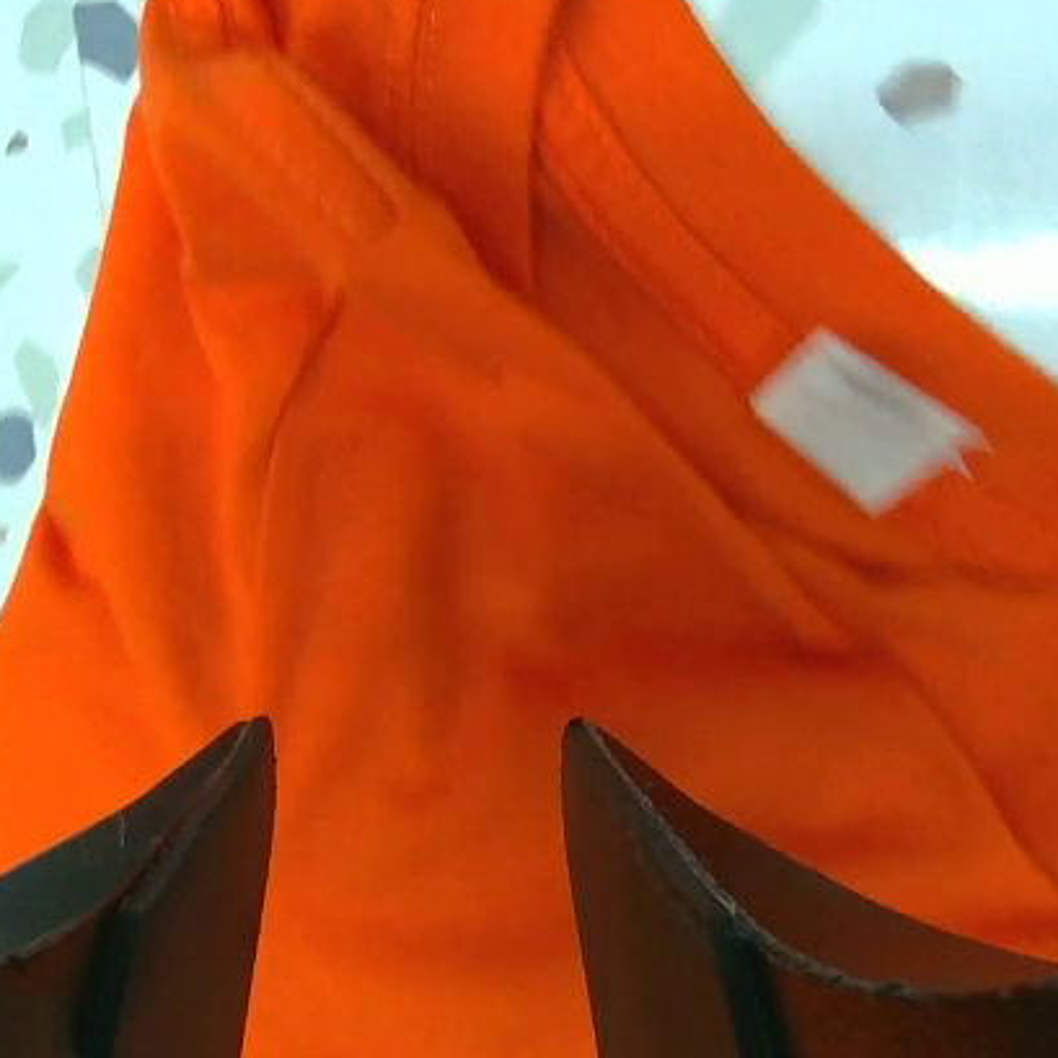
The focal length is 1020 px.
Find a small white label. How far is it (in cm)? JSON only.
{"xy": [831, 402], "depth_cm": 16.0}
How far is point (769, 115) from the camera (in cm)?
15.4
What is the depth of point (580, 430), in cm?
16.3
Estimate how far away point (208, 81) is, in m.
0.16
